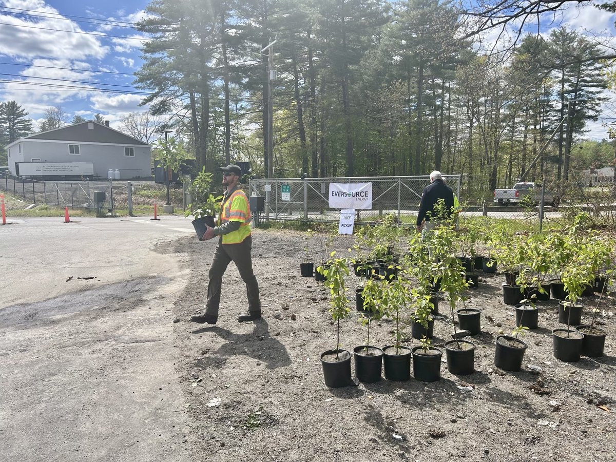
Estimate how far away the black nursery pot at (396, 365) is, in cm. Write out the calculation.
Edges: (394, 345), (394, 381)
Actual size ≈ 31.7 cm
Size in the image = 381 - 345 = 36 px
Focal length ≈ 410 px
Distance = focal length * actual size / size in the image = 410 * 31.7 / 36 = 361.0 cm
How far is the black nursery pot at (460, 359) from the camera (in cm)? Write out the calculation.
Edges: (460, 339), (460, 375)
Actual size ≈ 32.5 cm
Size in the image = 375 - 339 = 36 px
Distance = focal length * actual size / size in the image = 410 * 32.5 / 36 = 370.1 cm
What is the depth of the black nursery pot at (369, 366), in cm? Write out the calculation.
Edges: (368, 345), (368, 383)
Actual size ≈ 33.6 cm
Size in the image = 383 - 345 = 38 px
Distance = focal length * actual size / size in the image = 410 * 33.6 / 38 = 362.5 cm
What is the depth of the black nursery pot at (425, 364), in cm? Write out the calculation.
Edges: (427, 346), (427, 382)
Actual size ≈ 31.1 cm
Size in the image = 382 - 346 = 36 px
Distance = focal length * actual size / size in the image = 410 * 31.1 / 36 = 354.2 cm
